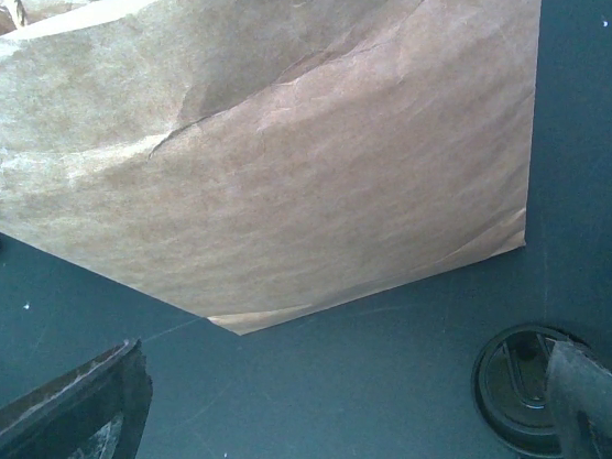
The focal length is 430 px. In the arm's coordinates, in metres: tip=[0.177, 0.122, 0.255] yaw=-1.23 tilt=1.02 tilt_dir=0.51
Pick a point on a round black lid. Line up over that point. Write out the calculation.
Round black lid: at (512, 363)
Where the gripper would land: (442, 440)
Error right in the picture: about 0.054 m
Error up in the picture: about 0.044 m
Picture right, in the arm's axes = (cos(yaw), sin(yaw)) = (cos(-1.23), sin(-1.23)) = (0.334, -0.942)
Picture up, in the arm's axes = (-sin(yaw), cos(yaw)) = (0.942, 0.334)
Move = error right * picture right + error up * picture up = 0.054 * (0.334, -0.942) + 0.044 * (0.942, 0.334) = (0.059, -0.036) m
New position = tip + move = (0.177, 0.122) + (0.059, -0.036) = (0.236, 0.086) m
Length of the move = sqrt(0.059^2 + (-0.036)^2) = 0.069 m
Lined up before moving (within 0.02 m)? 0.069 >= 0.02, so no
